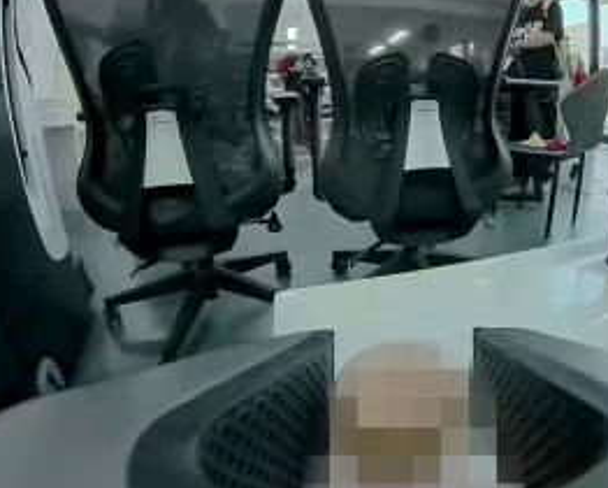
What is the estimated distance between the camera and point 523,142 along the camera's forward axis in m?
1.368

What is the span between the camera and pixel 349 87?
0.755 metres

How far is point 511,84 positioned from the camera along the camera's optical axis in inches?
57.09

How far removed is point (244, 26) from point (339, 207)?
45.7 centimetres

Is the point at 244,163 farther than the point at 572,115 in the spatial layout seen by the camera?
No

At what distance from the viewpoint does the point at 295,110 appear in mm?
1015

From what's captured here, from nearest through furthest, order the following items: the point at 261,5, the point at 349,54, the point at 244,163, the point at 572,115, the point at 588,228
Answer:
1. the point at 261,5
2. the point at 349,54
3. the point at 244,163
4. the point at 572,115
5. the point at 588,228

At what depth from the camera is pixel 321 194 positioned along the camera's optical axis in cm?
91.5

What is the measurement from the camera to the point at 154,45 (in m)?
0.656

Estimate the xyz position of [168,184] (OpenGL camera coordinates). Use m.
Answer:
(-0.284, 0.114, -0.742)

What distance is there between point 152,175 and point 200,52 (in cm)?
26.9

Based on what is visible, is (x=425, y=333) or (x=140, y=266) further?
(x=140, y=266)

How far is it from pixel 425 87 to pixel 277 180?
1.404 ft

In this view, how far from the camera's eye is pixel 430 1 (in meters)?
0.596

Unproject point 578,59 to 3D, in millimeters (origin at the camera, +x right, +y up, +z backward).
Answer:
(3822, 2541, -3447)

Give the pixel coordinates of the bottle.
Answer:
[400, 458]

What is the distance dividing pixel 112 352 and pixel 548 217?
1.734 m

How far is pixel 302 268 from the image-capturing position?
4.763 ft
